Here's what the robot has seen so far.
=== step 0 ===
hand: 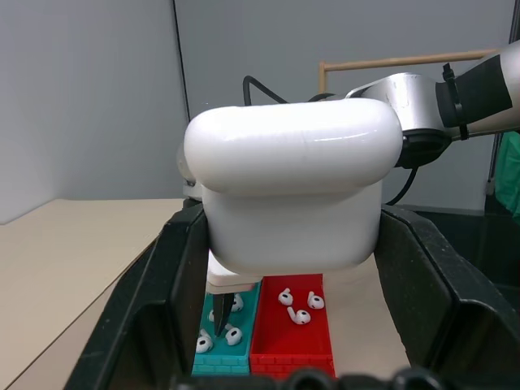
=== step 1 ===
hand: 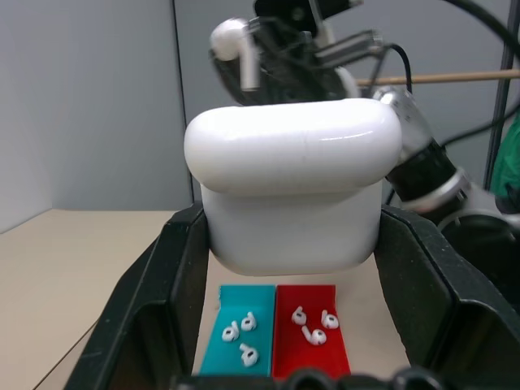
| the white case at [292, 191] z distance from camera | 7.8 centimeters |
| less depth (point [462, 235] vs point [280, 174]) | point [280, 174] |
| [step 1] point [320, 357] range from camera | 29.3 centimeters |
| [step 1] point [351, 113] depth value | 7.4 centimeters |
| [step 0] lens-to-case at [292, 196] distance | 8.3 centimeters |
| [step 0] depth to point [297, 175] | 7.4 centimeters |
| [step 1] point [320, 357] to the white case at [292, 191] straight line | 26.6 centimeters |
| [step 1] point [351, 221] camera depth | 8.7 centimeters |
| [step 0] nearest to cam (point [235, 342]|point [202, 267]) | point [202, 267] |
